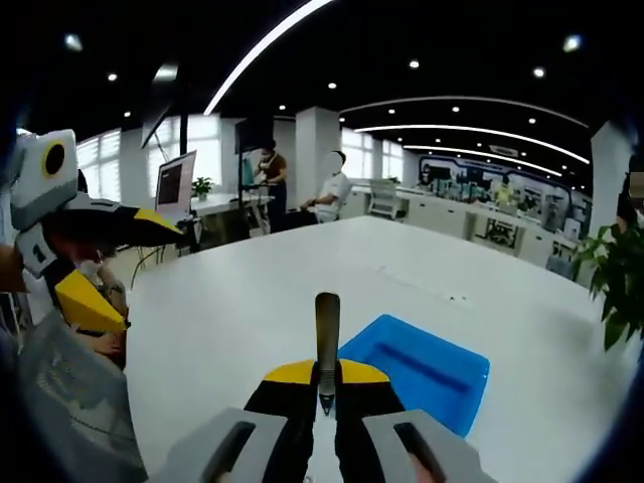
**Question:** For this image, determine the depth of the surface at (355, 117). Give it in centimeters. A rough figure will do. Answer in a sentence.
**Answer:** The camera is separated from the surface at (355, 117) by 396 cm.

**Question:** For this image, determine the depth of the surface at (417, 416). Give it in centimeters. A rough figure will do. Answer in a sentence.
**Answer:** The camera is separated from the surface at (417, 416) by 5 cm.

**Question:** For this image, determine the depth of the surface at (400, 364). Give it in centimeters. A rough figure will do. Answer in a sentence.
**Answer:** The camera is separated from the surface at (400, 364) by 25 cm.

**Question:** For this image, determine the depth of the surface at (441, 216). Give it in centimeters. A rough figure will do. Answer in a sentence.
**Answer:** The camera is separated from the surface at (441, 216) by 220 cm.

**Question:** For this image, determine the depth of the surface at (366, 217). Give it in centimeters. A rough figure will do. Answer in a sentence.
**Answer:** The camera is separated from the surface at (366, 217) by 114 cm.

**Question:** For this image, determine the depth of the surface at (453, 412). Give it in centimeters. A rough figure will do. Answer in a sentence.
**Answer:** The camera is separated from the surface at (453, 412) by 17 cm.

